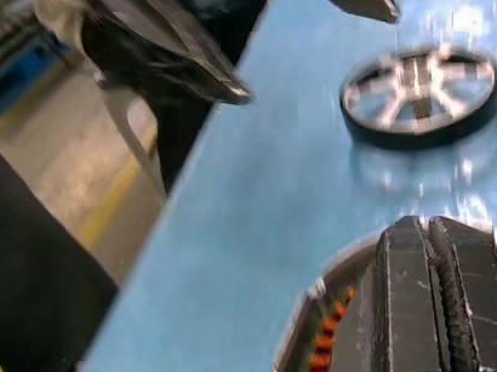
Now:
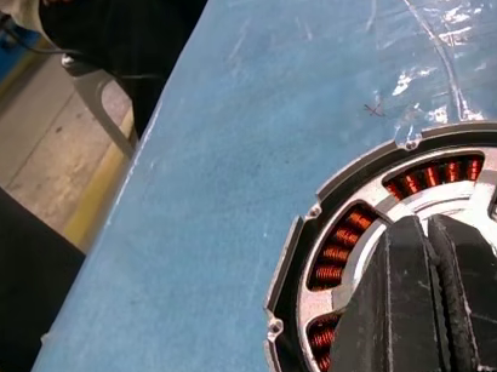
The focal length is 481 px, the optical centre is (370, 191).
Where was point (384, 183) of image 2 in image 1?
hidden
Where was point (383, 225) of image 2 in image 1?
hidden
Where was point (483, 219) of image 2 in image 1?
hidden
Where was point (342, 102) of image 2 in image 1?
[357, 179]
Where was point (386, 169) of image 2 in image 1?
hidden
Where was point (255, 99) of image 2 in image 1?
[280, 165]
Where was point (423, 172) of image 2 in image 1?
hidden
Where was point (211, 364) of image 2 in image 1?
out of view
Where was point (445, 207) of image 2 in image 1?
hidden
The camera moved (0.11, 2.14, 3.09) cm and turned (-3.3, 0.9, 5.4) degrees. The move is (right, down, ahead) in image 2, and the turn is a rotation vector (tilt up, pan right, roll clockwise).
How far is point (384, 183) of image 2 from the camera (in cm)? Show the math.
In image 1: hidden, so can't triangulate
Depth by eye ≈ 14.4 cm
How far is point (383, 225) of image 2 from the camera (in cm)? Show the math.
In image 1: hidden, so can't triangulate
Depth by eye ≈ 13.5 cm
